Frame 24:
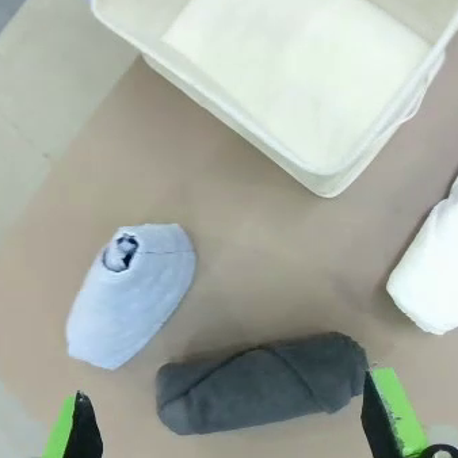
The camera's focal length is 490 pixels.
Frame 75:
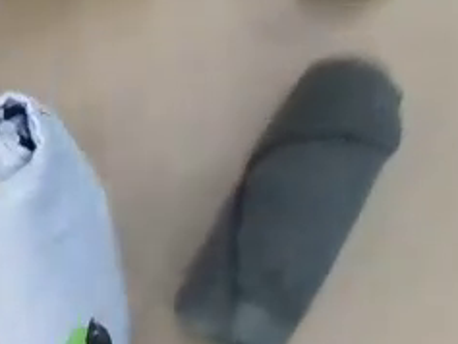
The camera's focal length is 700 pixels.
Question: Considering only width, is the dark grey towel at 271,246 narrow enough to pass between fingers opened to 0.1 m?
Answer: yes

